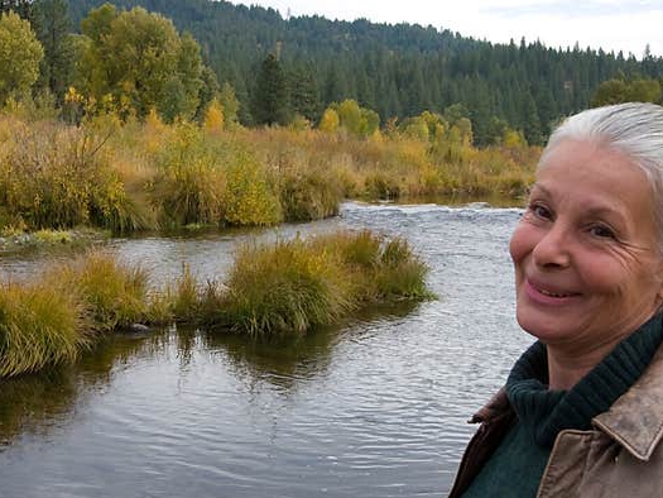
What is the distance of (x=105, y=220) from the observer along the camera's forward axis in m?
22.6

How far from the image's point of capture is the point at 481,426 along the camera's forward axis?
2.23 metres

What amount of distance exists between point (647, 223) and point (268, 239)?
60.0 feet

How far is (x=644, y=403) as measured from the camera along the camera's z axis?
1726 mm

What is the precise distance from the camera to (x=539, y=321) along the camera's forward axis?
2041 millimetres

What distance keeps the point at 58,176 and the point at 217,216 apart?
383cm

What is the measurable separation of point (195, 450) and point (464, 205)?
90.8 feet

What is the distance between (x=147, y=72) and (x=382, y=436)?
56928mm

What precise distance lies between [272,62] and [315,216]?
52.1m

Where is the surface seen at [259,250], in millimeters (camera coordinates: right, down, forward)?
(-968, 27, 13741)

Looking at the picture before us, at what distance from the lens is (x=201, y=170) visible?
2463 cm

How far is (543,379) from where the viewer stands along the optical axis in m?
2.30

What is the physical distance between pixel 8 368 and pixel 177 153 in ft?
53.2

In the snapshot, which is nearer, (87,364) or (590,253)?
(590,253)

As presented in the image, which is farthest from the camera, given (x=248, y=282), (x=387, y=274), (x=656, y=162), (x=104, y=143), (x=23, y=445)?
(x=104, y=143)

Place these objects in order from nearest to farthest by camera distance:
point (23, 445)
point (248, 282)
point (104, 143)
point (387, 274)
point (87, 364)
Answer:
point (23, 445), point (87, 364), point (248, 282), point (387, 274), point (104, 143)

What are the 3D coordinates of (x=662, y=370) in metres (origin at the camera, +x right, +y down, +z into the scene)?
(0.58, 0.22, 1.81)

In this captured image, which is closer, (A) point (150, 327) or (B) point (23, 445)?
(B) point (23, 445)

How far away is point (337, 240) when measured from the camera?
16.0 m

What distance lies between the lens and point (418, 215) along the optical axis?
2991 centimetres

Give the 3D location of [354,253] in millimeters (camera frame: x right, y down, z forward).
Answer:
(350, 71, 15877)

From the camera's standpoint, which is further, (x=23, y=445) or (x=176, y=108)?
(x=176, y=108)

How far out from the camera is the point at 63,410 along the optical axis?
9390 mm
